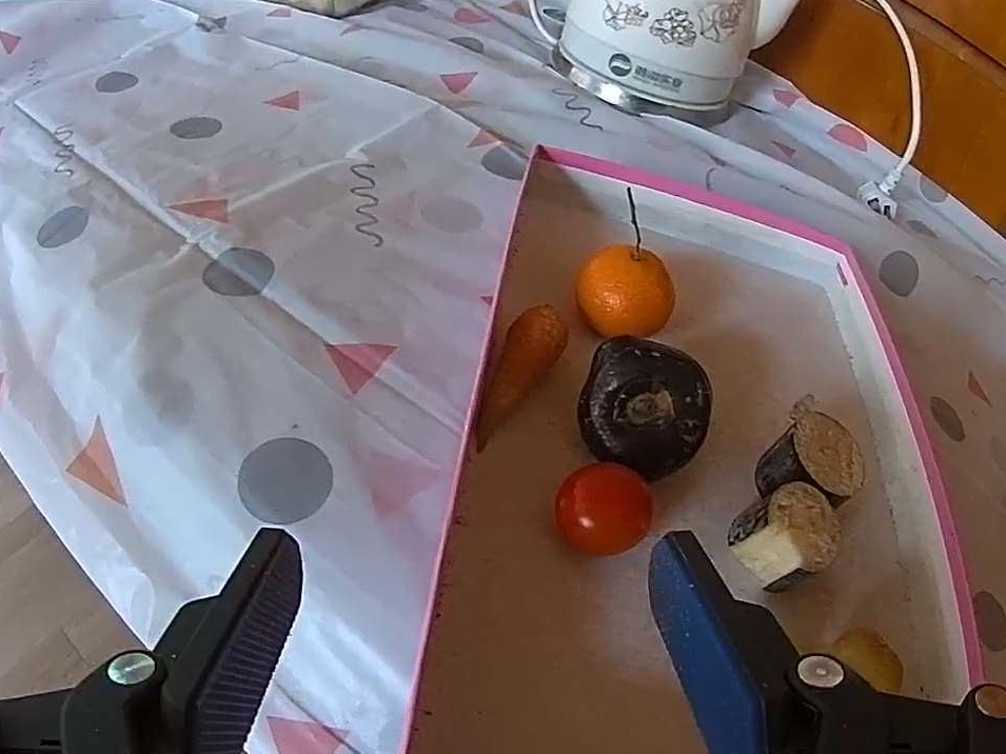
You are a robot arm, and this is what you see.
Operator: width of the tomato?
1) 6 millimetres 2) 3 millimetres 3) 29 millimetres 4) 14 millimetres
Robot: 3
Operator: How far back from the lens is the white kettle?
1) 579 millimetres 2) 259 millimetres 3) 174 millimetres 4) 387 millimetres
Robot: 4
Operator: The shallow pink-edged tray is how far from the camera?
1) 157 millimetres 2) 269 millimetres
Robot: 1
